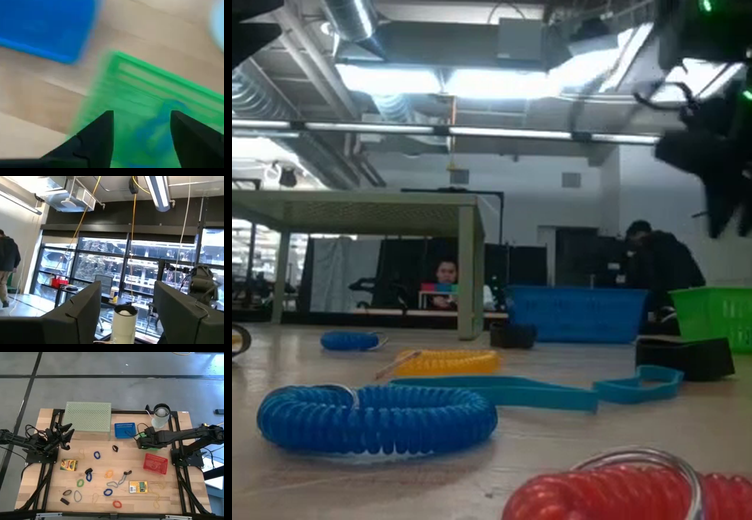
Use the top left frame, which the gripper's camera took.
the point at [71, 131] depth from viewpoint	214 millimeters
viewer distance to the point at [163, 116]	221 millimeters
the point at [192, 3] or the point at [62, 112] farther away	the point at [192, 3]
